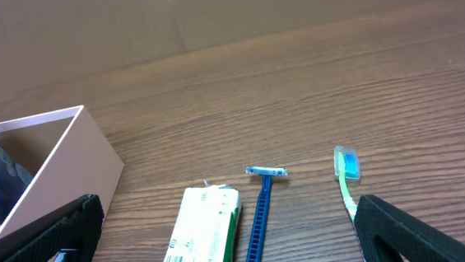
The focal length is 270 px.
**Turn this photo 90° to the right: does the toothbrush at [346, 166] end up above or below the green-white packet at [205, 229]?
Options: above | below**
below

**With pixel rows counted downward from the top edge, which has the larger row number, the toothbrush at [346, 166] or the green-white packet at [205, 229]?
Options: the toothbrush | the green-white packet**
the green-white packet

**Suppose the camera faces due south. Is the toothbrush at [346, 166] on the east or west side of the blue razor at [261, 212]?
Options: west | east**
west

